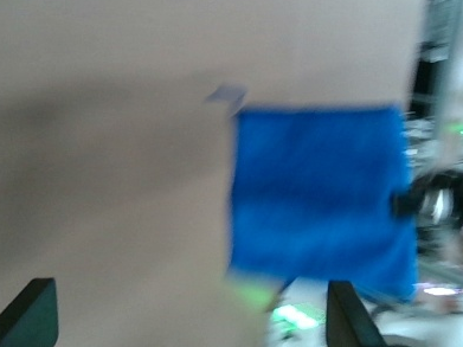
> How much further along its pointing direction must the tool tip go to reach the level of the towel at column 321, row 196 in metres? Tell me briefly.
0.208 m ahead.
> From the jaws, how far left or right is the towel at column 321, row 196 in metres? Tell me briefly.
Should be 0.092 m to the right.
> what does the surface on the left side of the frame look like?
It's a plain, pale beige surface with a soft shadow across it.
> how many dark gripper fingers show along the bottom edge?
There are two dark gripper fingers at the bottom edge.
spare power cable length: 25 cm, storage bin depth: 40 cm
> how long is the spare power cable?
The spare power cable is 25 cm long.
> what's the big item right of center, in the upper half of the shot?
a blue cloth
